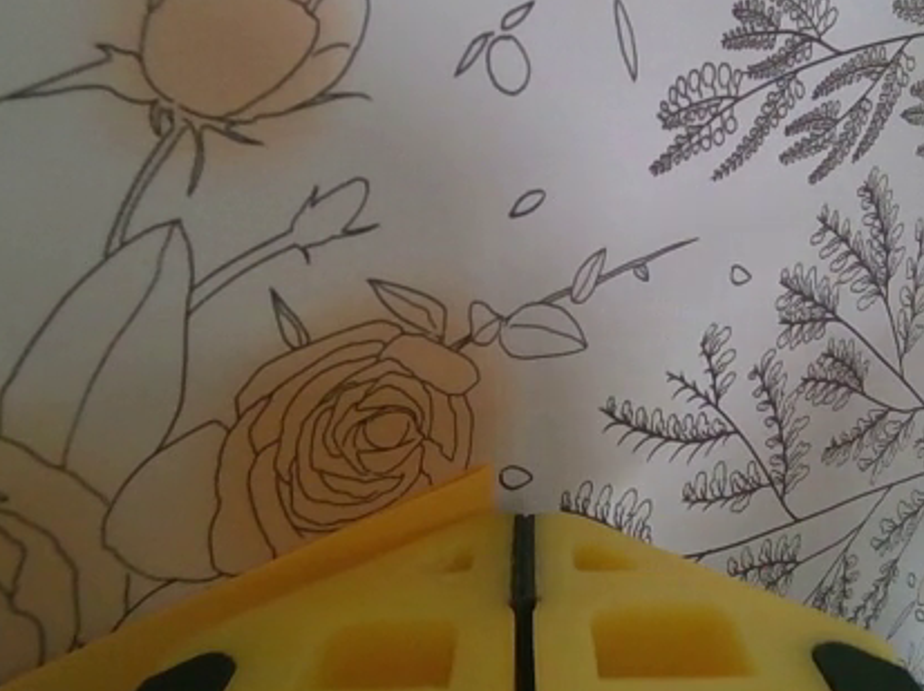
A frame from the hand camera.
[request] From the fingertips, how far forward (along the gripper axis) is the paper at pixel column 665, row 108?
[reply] 2.0 centimetres
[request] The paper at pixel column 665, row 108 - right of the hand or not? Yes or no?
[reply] yes
